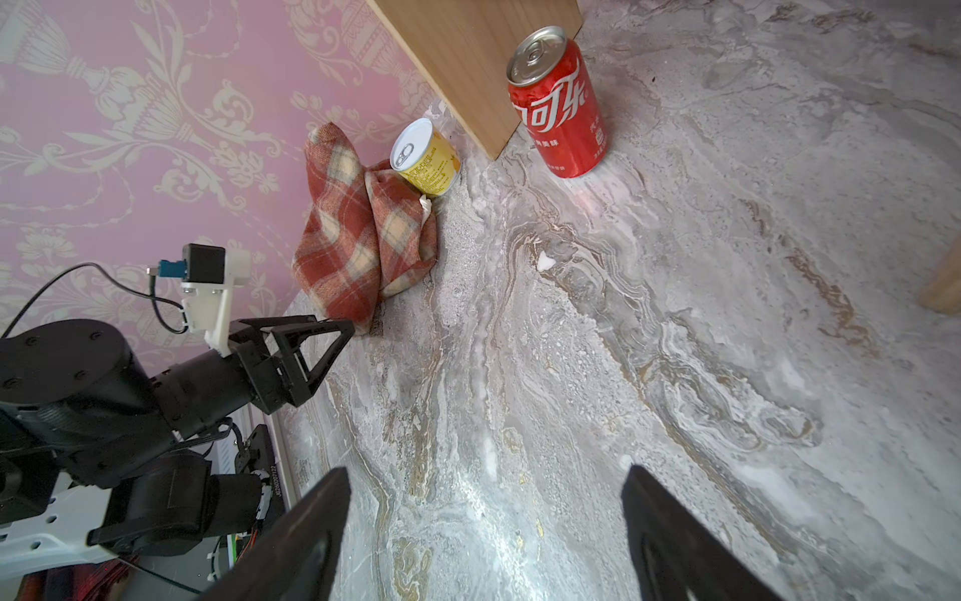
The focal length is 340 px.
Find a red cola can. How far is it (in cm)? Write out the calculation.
Pixel: (552, 92)
Opposite edges: (520, 115), (592, 91)
Size in pixels = sqrt((592 - 520)^2 + (115 - 91)^2) = 76 px
Physical size: about 6.4 cm
Depth = focal length * physical size / size in pixels = 340 * 6.4 / 76 = 28.6 cm
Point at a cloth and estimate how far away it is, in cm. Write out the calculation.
Pixel: (365, 253)
Opposite edges: (293, 276), (398, 174)
Size in pixels = sqrt((398 - 293)^2 + (276 - 174)^2) = 146 px
Physical size: about 19.6 cm
Depth = focal length * physical size / size in pixels = 340 * 19.6 / 146 = 45.6 cm
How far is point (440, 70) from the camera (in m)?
0.346
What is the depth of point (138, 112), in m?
0.431
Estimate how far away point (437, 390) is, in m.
0.359
